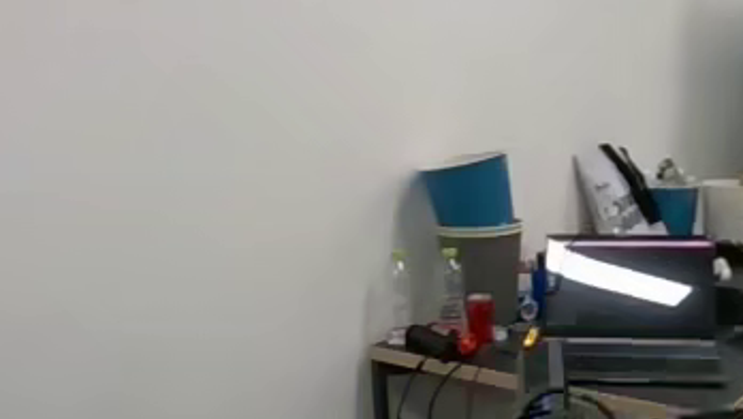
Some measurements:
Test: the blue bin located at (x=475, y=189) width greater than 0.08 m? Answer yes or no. Yes.
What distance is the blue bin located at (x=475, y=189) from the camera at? 183.3 cm.
